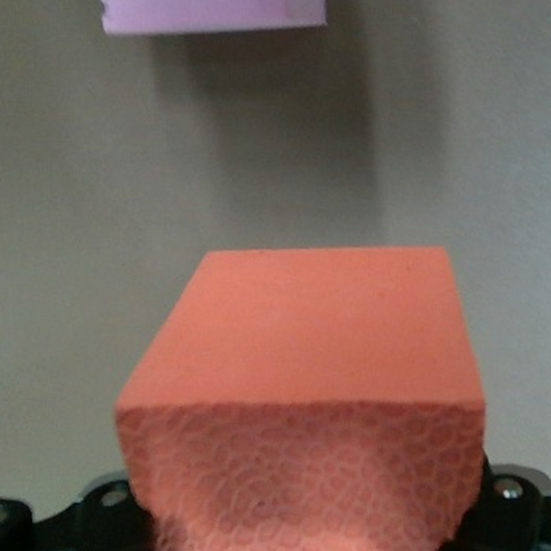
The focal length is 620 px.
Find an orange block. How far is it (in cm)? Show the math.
Location: (299, 413)
Opposite edges: (116, 415), (482, 415)
Size in the image = 482 - 116 = 366 px
True size: about 5.7 cm
Distance = focal length * true size / size in the image = 620 * 5.7 / 366 = 9.7 cm
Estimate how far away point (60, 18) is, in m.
0.26
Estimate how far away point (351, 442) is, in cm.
9.8
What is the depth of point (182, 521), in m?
0.10
